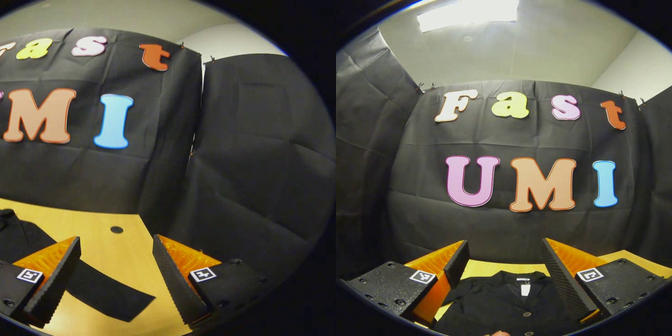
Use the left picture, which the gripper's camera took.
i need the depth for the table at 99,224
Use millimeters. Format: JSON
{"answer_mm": 531}
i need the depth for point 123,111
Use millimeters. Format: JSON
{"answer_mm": 701}
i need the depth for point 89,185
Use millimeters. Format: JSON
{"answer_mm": 645}
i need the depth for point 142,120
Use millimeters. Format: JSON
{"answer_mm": 757}
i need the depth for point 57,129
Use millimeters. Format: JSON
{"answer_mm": 553}
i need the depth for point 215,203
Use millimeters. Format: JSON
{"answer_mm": 788}
